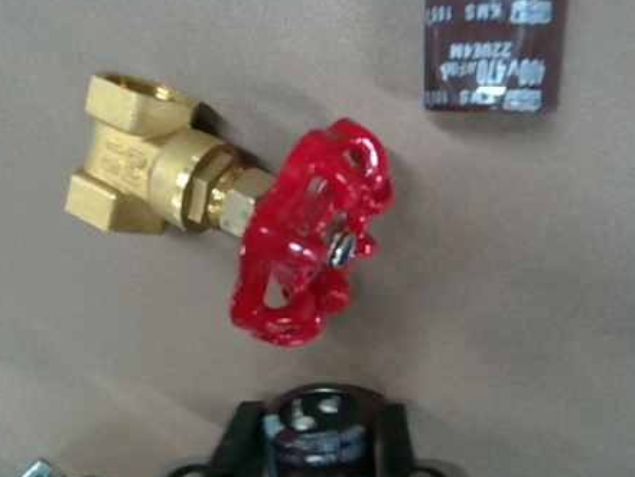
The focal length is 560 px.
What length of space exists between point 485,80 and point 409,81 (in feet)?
0.102

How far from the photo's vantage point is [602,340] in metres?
0.146

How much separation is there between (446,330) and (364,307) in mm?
24

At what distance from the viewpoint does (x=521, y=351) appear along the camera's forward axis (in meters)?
0.150

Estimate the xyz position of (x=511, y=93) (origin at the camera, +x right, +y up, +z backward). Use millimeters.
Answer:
(38, 29, -108)

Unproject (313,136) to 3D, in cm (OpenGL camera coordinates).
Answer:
(-0.1, 1.9, -10.7)

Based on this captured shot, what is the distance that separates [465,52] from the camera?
0.360 feet

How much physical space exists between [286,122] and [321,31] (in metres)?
0.024

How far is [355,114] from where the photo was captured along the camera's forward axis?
0.464 ft

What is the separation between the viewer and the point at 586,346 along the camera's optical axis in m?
0.147

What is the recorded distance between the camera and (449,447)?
162mm

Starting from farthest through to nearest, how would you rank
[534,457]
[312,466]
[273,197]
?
[534,457]
[312,466]
[273,197]

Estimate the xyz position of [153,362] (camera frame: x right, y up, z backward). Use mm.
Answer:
(-49, -37, -170)

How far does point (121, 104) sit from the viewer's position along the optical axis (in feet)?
0.414

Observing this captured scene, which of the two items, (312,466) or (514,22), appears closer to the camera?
(514,22)

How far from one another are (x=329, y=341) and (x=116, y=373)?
2.65 inches

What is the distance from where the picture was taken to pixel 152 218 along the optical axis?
0.139m

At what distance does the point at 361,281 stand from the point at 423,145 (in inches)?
1.58

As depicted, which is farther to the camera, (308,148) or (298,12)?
(298,12)

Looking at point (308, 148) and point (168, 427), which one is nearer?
point (308, 148)

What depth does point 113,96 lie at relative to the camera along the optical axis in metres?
0.126

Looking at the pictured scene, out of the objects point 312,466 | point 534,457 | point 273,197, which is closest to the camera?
point 273,197

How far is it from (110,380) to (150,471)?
33 mm
